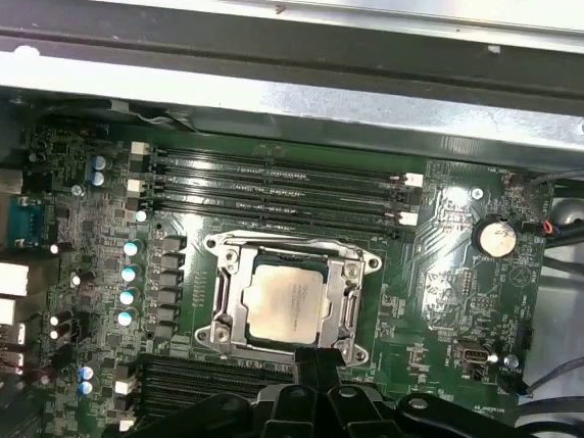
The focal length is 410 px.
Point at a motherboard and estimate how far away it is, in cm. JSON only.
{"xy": [213, 253], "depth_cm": 23.8}
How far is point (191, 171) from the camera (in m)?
0.233
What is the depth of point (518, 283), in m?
0.233
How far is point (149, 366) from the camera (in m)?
0.241
